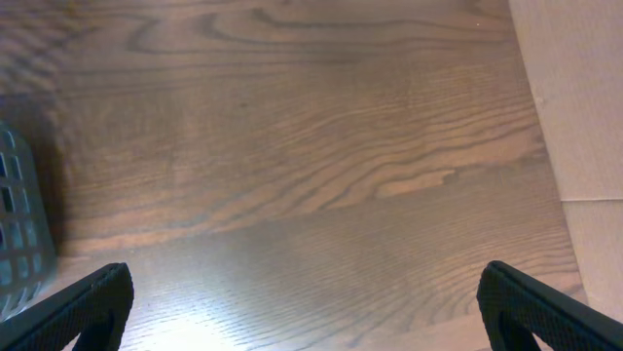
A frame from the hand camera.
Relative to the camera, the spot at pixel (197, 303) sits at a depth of 0.386 m.
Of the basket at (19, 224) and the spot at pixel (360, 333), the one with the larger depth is the spot at pixel (360, 333).
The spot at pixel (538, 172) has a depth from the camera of 0.460 m.
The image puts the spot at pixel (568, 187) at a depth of 0.447 m.
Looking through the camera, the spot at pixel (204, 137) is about 0.408 m away.
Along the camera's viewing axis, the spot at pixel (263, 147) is 0.416 m out.
